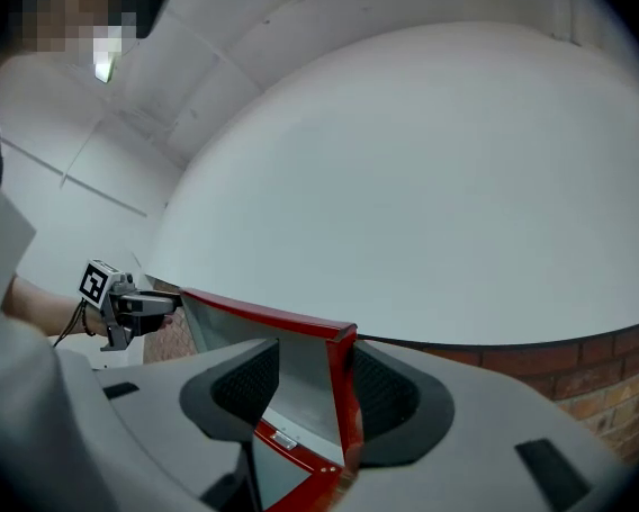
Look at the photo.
Input: Is the spot at pixel (235,228) or is the spot at pixel (171,214) the farther one from the camera?
Output: That's the spot at pixel (171,214).
Input: Estimate the camera's range to the spot at pixel (245,361).
Output: Estimated at 73 millimetres.
Input: Are the camera and the spot at pixel (227,212) separated by more than 400 millimetres?
Output: Yes
Input: Of the spot at pixel (178,320) and the spot at pixel (366,122), which sits deeper in the scene?
Output: That would be the spot at pixel (178,320).
Input: So how far away from us is the spot at pixel (189,201) in this picture?
Output: Maybe 966 millimetres.
